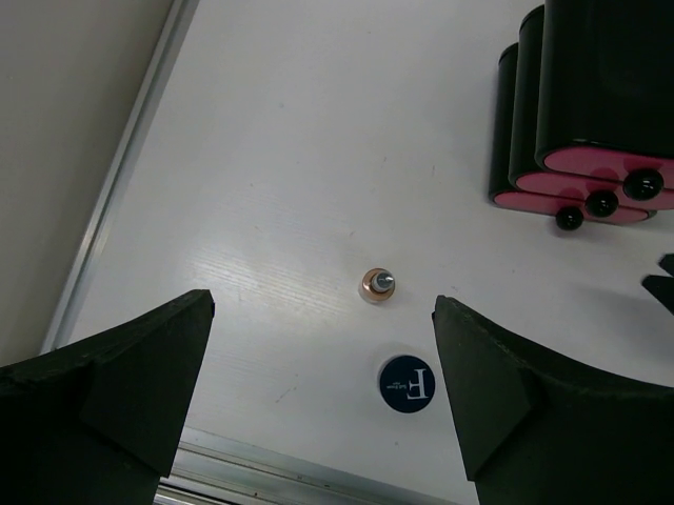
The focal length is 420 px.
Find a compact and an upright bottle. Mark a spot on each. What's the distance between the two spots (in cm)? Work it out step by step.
Compact: at (408, 384), depth ≈ 46.2 cm
Upright bottle: at (377, 285), depth ≈ 42.0 cm
Offset across the image ≈ 12.0 cm
Depth offset = 46.2 − 42.0 = 4.2 cm
Straight-line distance = √(offset across the image² + depth offset²) = √(12.0² + 4.2²) = 12.7 cm
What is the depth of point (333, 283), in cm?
50.4
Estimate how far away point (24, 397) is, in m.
0.06
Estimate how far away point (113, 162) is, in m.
0.53
